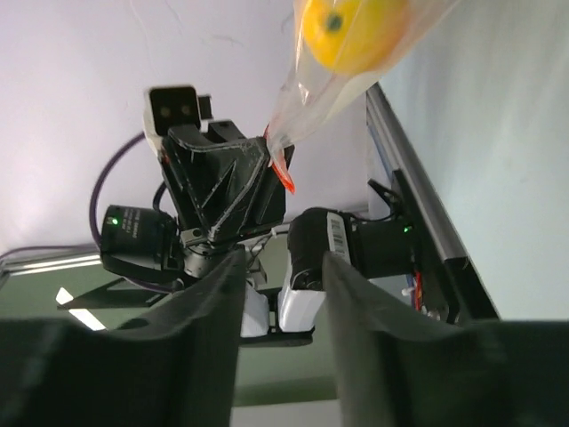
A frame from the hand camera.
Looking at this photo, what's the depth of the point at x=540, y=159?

0.171 metres from the camera.

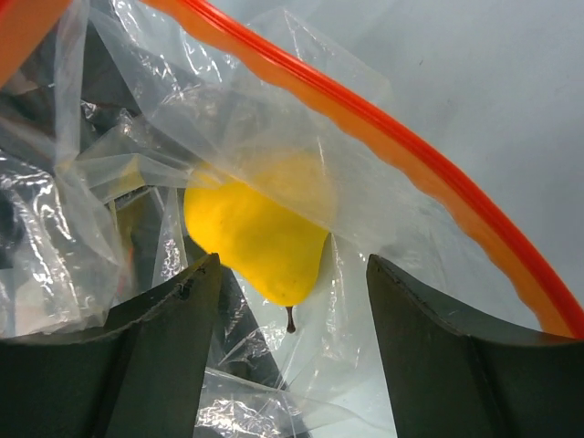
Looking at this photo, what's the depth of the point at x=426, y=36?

0.182 metres from the camera.

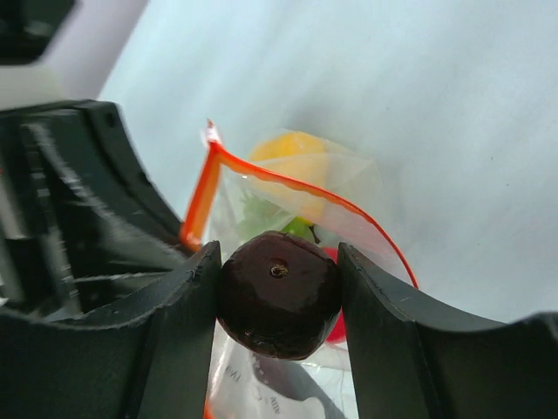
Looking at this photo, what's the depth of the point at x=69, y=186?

0.145 metres from the camera.

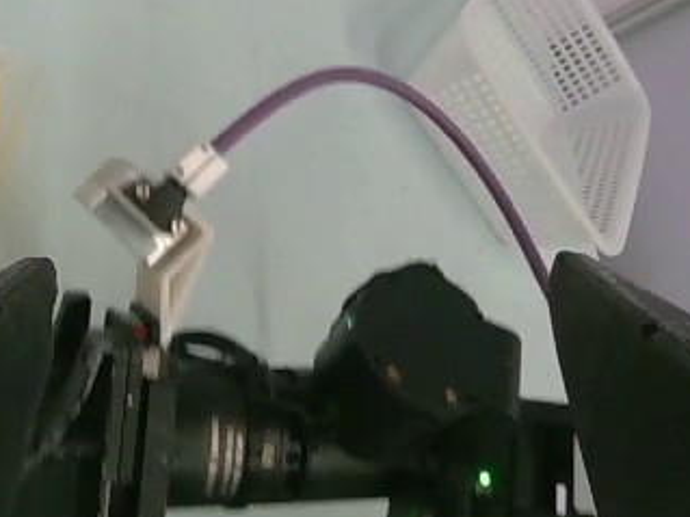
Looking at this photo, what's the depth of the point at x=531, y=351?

0.790 metres from the camera.

